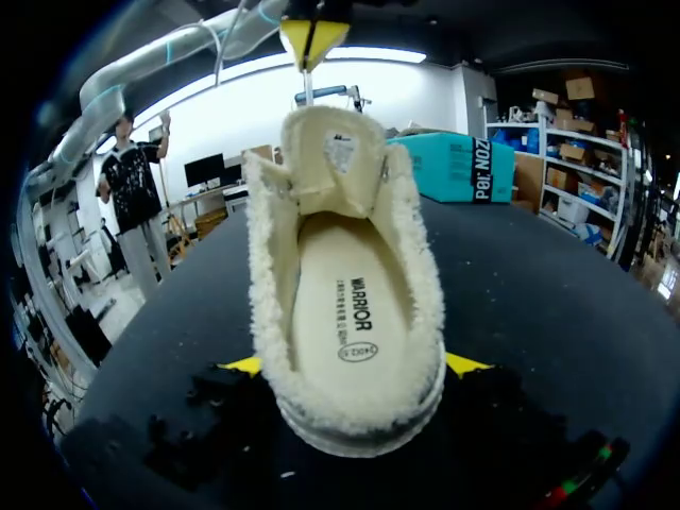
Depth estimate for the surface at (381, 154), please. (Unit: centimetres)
About 11.7 cm.
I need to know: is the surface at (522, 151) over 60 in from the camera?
Yes.
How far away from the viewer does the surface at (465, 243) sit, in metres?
About 0.242 m.
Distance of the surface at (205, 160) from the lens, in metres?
About 2.191 m.
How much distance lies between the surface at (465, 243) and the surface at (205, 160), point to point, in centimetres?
About 320.4 cm.
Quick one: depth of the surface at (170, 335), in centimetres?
About 13.3 cm.
